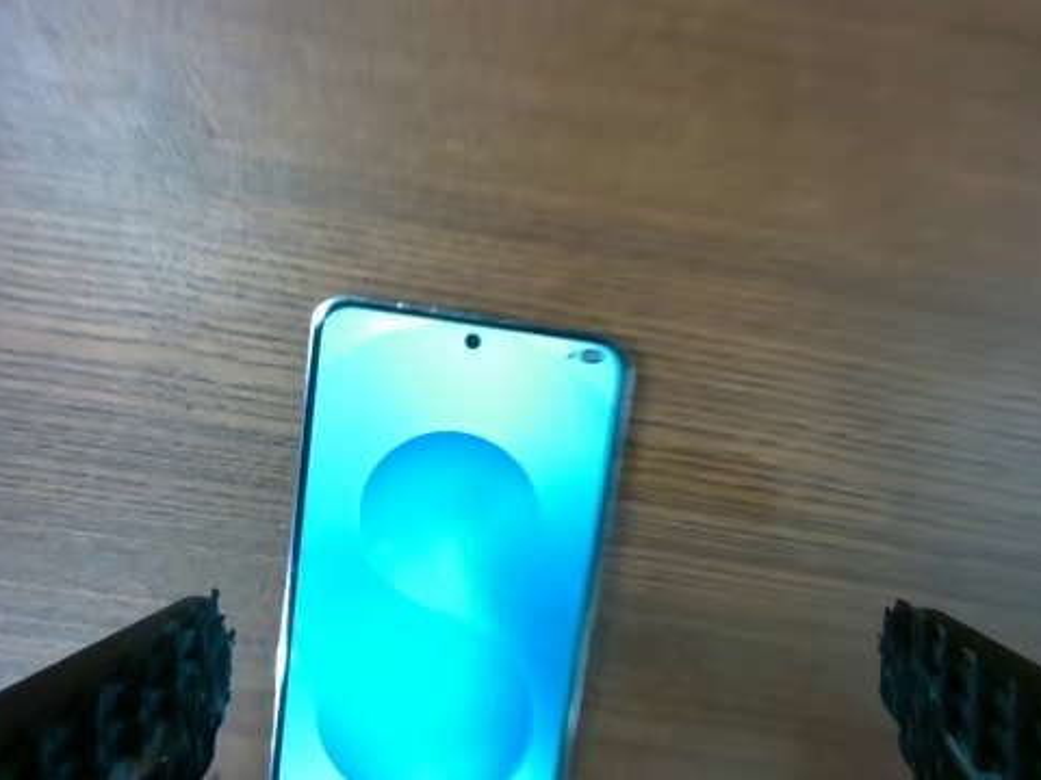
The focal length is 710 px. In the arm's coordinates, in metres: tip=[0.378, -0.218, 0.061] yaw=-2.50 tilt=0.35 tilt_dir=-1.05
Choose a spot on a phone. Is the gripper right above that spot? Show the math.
Phone: at (465, 419)
Going straight down, the gripper lands at: (552, 506)
Offset right in the image ≈ -0.020 m
Offset up in the image ≈ 0.020 m
Image right, in the arm's axes = (cos(yaw), sin(yaw)) = (cos(-2.50), sin(-2.50)) = (-0.801, -0.598)
Image up, in the arm's axes = (-sin(yaw), cos(yaw)) = (0.598, -0.801)
Move = offset right × image right + offset up × image up = -0.020 × (-0.801, -0.598) + 0.020 × (0.598, -0.801) = (0.028, -0.004) m
Target = tip + move = (0.378, -0.218) + (0.028, -0.004) = (0.406, -0.222) m
Distance to move = √(0.028² + (-0.004)²) = 0.028 m
Lined up (within 0.02 m)? 0.028 ≥ 0.02, so no
